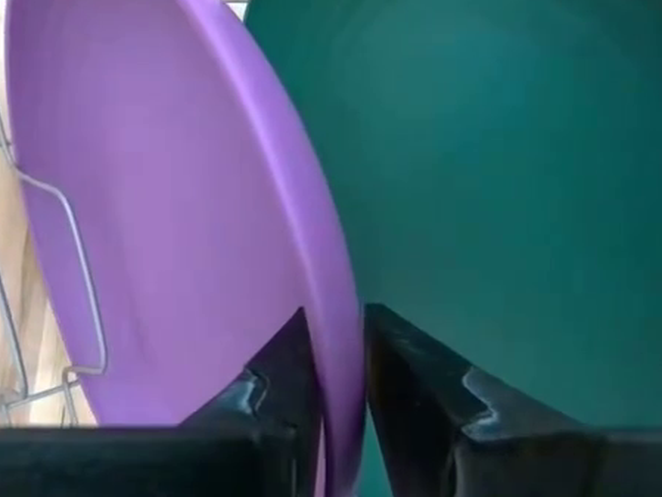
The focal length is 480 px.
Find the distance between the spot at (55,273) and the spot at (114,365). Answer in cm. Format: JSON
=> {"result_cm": 5.3}
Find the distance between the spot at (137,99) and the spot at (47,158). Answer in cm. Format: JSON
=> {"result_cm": 7.5}
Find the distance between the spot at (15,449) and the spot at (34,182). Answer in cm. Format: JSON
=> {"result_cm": 20.0}
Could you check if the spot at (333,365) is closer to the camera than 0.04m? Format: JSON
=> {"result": false}
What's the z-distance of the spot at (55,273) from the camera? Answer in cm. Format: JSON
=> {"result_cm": 21.5}
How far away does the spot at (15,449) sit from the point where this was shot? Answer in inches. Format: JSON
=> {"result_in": 1.3}
